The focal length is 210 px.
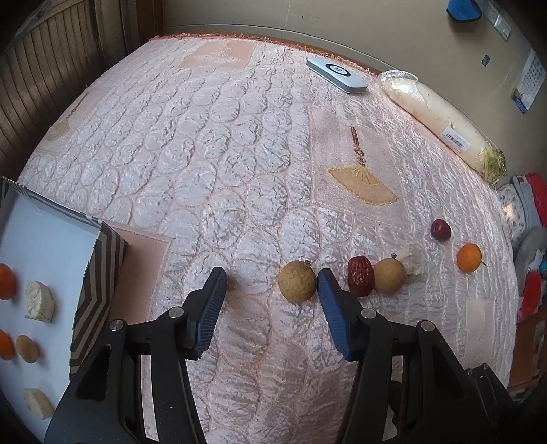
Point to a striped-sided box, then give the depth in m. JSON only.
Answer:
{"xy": [99, 273], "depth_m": 0.087}

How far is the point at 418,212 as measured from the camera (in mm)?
180

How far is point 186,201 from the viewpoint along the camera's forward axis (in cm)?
14.2

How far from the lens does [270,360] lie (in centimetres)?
10.8

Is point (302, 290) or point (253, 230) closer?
point (302, 290)

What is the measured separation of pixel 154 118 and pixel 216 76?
0.105 meters

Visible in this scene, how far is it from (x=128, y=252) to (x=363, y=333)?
0.473 ft

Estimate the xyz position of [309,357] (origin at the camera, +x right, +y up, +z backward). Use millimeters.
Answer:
(25, -85, -113)

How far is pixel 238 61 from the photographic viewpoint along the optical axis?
0.798ft

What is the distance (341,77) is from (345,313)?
1.012ft

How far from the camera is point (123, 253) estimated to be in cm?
11.3

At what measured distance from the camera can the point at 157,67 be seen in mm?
221

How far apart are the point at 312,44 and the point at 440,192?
52.5 cm

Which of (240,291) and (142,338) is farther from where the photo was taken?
(240,291)

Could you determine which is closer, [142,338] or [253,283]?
[142,338]

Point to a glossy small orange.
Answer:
[469, 257]

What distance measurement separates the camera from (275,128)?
0.187 metres

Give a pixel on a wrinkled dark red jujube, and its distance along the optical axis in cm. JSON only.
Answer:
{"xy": [360, 275], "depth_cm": 12.7}

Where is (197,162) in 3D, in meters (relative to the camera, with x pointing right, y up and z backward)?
(-0.058, 0.049, -0.157)

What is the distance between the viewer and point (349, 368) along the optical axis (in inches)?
4.38
